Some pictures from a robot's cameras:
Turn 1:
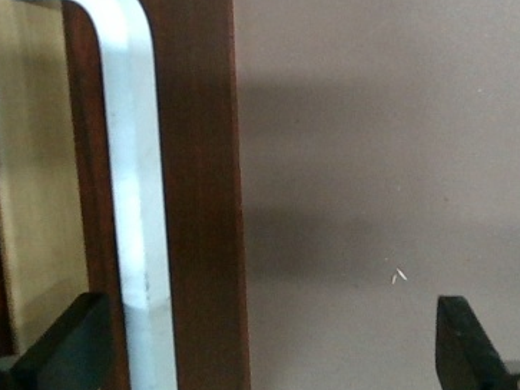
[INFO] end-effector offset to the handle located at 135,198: Left: 32 mm; up: 45 mm; back: 25 mm.
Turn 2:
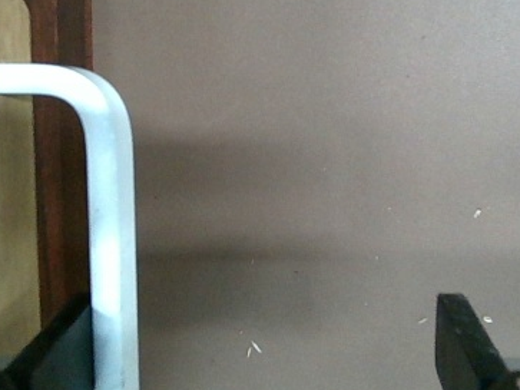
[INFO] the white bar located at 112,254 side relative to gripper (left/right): Left.
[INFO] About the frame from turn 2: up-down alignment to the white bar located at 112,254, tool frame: Up: 31 mm.
